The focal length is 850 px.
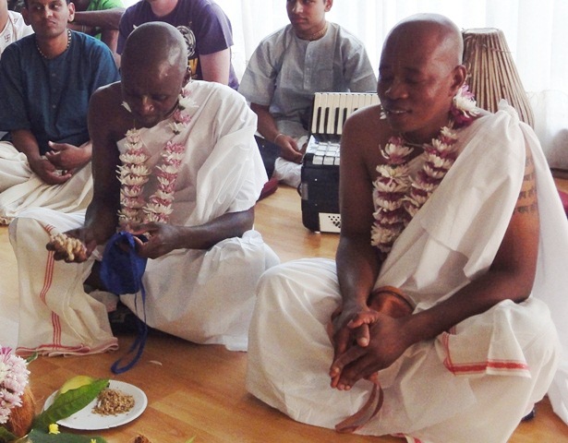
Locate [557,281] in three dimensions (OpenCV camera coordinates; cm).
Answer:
(80, 17, 247)

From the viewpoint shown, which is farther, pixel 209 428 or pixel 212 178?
pixel 212 178

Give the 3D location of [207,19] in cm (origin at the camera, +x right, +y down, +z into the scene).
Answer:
(-44, -116, 486)

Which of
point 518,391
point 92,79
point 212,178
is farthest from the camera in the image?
point 92,79

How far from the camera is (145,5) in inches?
198

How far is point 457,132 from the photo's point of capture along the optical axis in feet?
8.09

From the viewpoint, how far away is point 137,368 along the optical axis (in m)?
2.88

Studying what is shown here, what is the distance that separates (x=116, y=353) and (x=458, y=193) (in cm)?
137

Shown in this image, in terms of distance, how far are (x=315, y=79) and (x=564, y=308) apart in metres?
2.75

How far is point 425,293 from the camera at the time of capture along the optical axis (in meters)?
2.45

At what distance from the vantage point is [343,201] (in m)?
2.68

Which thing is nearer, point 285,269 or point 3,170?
point 285,269

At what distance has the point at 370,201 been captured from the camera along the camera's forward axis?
2.66 m

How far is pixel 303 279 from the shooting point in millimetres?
2541

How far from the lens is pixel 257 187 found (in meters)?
3.17

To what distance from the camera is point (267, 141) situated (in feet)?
16.9

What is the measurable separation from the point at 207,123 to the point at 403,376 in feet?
3.93

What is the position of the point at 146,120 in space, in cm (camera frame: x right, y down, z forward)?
(-47, -35, 290)

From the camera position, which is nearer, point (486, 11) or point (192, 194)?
point (192, 194)

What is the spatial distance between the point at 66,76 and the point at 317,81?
142 centimetres

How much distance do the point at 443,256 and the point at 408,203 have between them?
0.78 ft

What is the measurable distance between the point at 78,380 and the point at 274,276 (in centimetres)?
68

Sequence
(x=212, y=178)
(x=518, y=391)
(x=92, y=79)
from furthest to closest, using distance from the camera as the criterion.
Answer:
(x=92, y=79), (x=212, y=178), (x=518, y=391)
